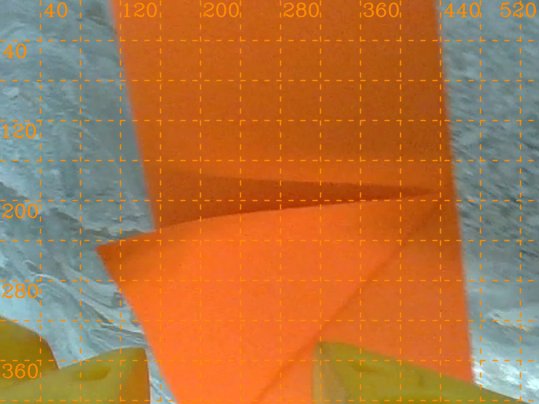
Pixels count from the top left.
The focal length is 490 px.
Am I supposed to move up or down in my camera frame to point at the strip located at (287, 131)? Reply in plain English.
Move the hand up.
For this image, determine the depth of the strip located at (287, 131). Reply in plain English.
Approximately 130 millimeters.
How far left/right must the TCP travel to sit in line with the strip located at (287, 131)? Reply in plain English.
Maybe 15 millimeters right.
